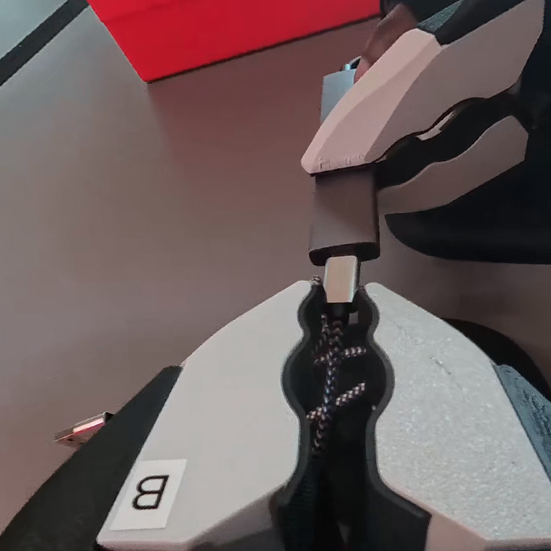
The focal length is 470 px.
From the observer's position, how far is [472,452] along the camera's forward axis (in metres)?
0.069

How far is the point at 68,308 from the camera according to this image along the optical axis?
11.13 inches

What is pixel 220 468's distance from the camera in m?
0.073

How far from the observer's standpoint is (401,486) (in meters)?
0.065

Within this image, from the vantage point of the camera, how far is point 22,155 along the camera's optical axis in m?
0.419

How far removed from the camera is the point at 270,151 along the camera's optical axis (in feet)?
1.060

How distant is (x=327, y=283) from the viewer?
0.135m

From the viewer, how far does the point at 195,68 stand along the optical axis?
42.9cm

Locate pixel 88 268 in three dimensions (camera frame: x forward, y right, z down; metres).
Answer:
(0.301, -0.107, -0.002)

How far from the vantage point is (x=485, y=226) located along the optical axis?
20.7 cm
